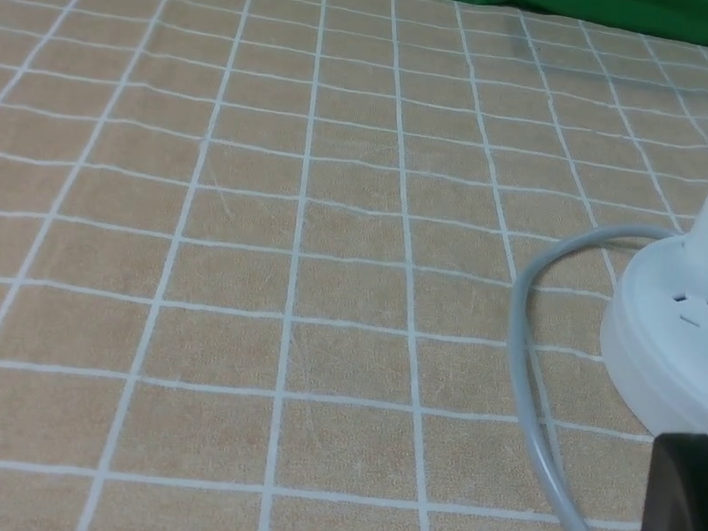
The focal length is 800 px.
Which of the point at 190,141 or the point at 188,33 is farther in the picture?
the point at 188,33

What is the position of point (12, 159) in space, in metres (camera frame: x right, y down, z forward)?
(-0.152, -0.047, 0.375)

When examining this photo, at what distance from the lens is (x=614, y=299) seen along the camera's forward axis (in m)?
0.327

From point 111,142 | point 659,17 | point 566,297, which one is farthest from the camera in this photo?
point 659,17

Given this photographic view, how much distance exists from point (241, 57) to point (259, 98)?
0.052 meters

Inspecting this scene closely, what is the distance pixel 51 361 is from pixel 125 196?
104mm

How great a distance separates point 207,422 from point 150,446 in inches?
0.78

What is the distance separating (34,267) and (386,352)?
0.140 metres

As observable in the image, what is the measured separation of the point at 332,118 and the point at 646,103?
0.732ft

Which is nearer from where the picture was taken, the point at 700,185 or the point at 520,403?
the point at 520,403

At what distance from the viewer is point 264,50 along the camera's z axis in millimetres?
507

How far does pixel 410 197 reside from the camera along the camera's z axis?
15.63 inches

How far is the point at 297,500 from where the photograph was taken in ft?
0.822

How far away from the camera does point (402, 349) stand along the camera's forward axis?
311mm

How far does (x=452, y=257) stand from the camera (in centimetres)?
36.2

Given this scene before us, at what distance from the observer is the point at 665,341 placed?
289 millimetres

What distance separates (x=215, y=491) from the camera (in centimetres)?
25.0

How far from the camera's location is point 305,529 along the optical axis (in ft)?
0.797

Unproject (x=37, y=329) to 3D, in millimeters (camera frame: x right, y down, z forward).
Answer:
(-112, 23, 295)

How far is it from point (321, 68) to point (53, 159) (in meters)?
0.181

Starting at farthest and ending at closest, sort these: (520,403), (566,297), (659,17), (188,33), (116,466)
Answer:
(659,17) > (188,33) > (566,297) > (520,403) > (116,466)

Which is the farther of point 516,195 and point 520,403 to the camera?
point 516,195

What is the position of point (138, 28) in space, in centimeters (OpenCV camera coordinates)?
(-13.0, -14.3, 50.3)
